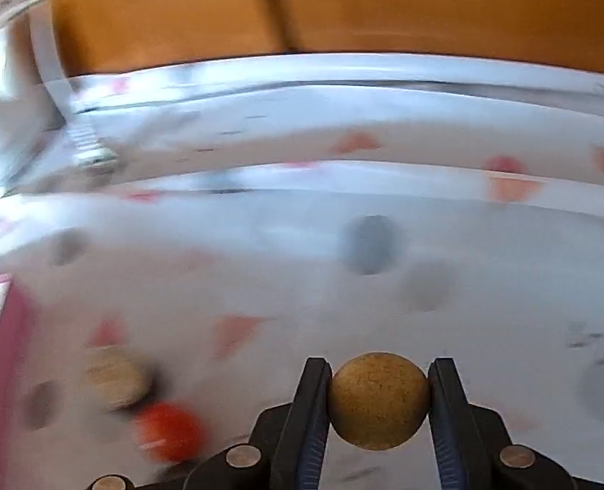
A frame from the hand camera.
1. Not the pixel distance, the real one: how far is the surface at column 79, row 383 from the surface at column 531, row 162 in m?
0.289 m.
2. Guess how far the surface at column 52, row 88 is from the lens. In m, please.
0.446 m.
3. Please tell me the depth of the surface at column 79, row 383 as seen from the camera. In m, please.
0.228 m.
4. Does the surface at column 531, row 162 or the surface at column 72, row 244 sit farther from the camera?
The surface at column 72, row 244.
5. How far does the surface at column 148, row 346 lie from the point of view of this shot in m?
0.233 m.
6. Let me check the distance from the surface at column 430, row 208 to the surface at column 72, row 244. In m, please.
0.249 m.
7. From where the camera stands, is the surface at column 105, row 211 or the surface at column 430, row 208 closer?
The surface at column 430, row 208.
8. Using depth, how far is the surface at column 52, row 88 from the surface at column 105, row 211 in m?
0.275 m.
